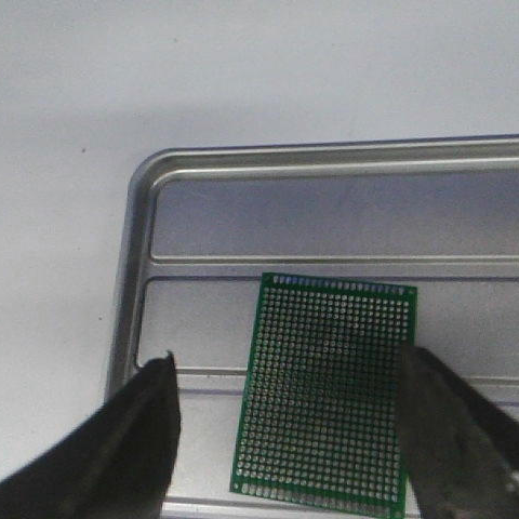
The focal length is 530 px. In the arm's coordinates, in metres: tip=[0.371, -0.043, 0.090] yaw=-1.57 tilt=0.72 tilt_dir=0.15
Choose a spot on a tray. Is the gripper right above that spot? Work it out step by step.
Tray: pixel (504, 227)
Going straight down, the gripper lands at: (320, 413)
Offset right in the picture ~ 0.074 m
Offset up in the picture ~ 0.066 m
Picture right, in the arm's axes = (cos(yaw), sin(yaw)) = (cos(-1.57), sin(-1.57)) = (0.001, -1.000)
Picture up, in the arm's axes = (-sin(yaw), cos(yaw)) = (1.000, 0.001)
Move = offset right * picture right + offset up * picture up = 0.074 * (0.001, -1.000) + 0.066 * (1.000, 0.001) = (0.066, -0.074) m
Goal = tip + move = (0.371, -0.043) + (0.066, -0.074) = (0.437, -0.117) m
Length of the move = sqrt(0.066**2 + (-0.074)**2) = 0.099 m
Lined up (within 0.02 m)? 0.099 >= 0.02, so no
